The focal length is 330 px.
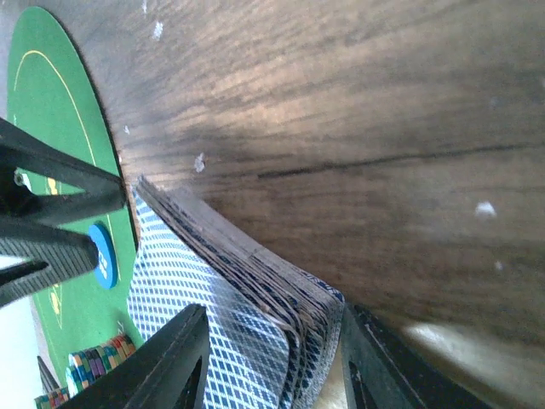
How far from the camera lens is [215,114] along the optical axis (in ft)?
0.430

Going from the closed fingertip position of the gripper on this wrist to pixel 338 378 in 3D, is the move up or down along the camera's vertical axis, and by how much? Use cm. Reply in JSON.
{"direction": "down", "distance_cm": 2.1}

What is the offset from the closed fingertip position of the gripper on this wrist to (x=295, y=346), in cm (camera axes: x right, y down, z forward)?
(0.4, 0.1, -1.2)

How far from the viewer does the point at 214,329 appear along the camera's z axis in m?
0.097

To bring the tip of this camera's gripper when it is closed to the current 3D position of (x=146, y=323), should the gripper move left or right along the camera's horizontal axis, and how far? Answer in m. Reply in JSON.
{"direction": "left", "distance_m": 0.048}

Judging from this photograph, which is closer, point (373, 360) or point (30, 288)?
point (373, 360)

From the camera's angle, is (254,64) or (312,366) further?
(254,64)

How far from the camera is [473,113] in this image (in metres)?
0.068

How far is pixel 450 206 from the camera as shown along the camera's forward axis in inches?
2.91

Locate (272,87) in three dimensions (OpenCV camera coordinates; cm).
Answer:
(0.1, -3.8, 10.7)

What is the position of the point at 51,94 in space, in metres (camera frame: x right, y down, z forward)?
(-0.197, -0.099, 0.295)

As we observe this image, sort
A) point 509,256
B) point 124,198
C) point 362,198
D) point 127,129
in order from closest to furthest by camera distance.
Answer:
point 509,256, point 362,198, point 124,198, point 127,129

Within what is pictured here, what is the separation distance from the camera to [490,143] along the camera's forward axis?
0.219 ft

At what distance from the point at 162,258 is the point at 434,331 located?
83mm

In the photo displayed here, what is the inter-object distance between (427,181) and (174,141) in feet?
0.383

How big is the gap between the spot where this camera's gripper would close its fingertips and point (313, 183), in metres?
0.043

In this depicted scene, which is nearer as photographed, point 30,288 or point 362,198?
point 362,198

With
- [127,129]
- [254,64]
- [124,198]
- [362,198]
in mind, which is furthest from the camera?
[127,129]

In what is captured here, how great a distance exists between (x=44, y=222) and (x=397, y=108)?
166 mm

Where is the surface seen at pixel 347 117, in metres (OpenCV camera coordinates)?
(0.021, -0.023, 0.089)

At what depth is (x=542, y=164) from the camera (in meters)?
0.061

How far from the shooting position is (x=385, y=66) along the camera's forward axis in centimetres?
8.0

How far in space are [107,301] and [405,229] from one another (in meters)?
0.254

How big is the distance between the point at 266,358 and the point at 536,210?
0.226ft

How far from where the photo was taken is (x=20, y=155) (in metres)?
0.136

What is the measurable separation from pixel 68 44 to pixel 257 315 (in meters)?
0.258

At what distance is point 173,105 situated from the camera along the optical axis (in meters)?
0.152
